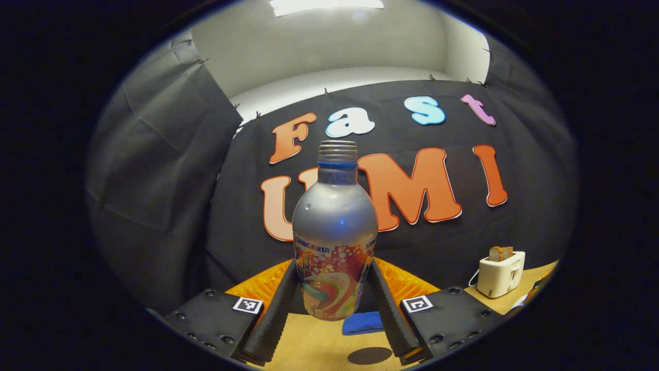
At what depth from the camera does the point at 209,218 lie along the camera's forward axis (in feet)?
2.122

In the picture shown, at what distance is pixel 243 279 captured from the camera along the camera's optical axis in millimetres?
487

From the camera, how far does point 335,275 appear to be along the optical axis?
3.96 inches

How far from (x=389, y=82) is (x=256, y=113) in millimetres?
979

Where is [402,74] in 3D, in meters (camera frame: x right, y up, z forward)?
(0.623, 1.083, 0.951)

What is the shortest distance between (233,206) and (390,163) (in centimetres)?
69.2

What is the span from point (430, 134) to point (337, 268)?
0.678 metres

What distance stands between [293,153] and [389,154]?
414mm

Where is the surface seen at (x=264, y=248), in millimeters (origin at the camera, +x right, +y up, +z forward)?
(-236, -253, 522)

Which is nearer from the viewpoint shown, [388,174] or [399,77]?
[388,174]

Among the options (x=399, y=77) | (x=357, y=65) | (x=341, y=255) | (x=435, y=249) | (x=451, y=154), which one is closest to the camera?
(x=341, y=255)

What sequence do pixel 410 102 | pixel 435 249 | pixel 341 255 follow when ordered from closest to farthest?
1. pixel 341 255
2. pixel 435 249
3. pixel 410 102

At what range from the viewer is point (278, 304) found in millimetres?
71

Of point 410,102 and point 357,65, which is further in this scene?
point 357,65

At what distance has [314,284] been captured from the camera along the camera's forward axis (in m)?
0.108

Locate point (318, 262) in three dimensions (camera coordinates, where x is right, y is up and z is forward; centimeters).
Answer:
(-0.7, -5.8, 10.0)

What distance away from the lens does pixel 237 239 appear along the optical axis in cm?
56.8

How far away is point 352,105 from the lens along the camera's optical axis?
2.493 feet

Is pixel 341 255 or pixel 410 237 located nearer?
pixel 341 255

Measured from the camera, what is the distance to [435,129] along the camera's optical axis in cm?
54.6

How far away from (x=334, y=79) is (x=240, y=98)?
94.1 centimetres

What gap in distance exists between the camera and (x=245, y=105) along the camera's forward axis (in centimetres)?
113.5

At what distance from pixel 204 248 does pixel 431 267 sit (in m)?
0.962
